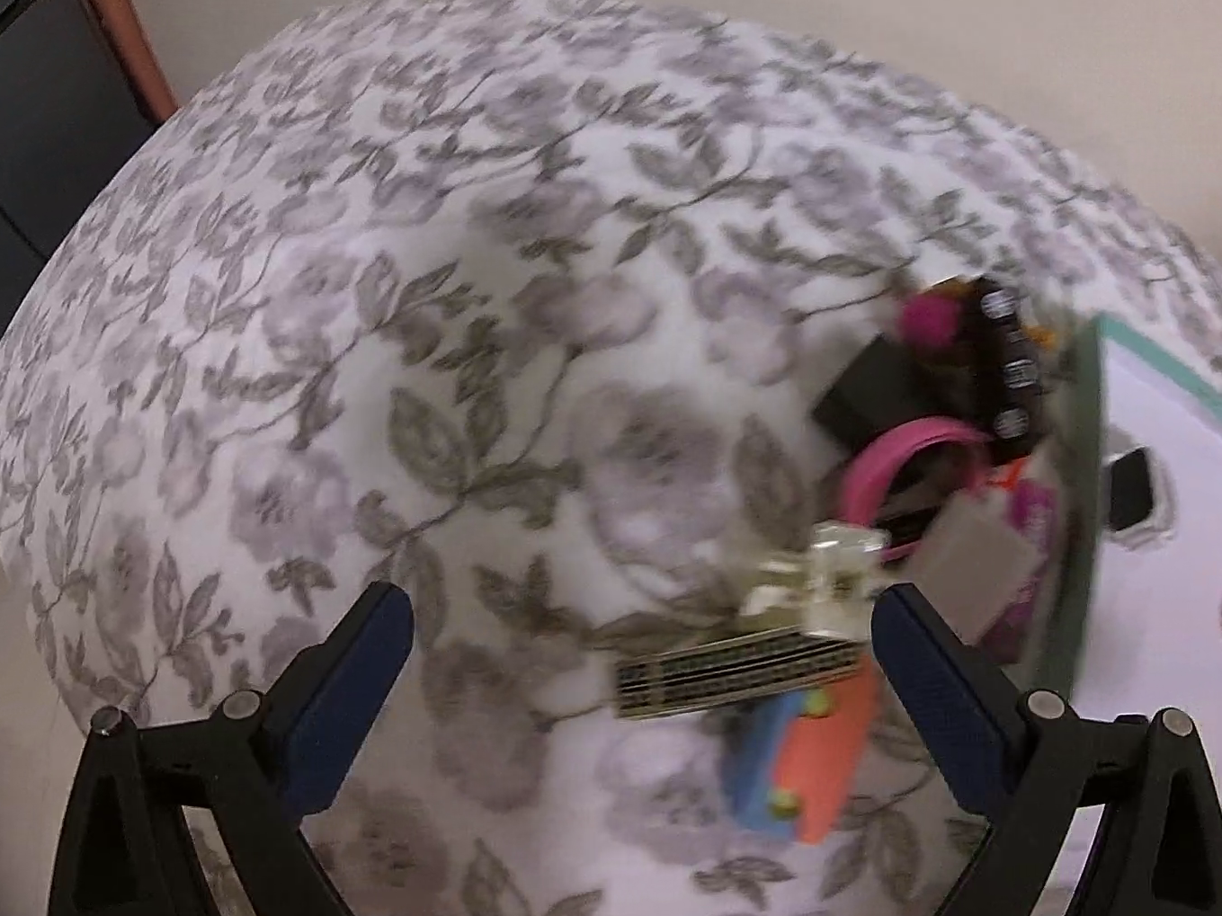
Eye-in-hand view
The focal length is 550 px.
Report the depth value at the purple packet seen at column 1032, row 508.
19.4 cm.
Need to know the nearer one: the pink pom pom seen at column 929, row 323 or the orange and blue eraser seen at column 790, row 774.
The orange and blue eraser.
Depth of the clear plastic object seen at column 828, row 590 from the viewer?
15.4 cm.
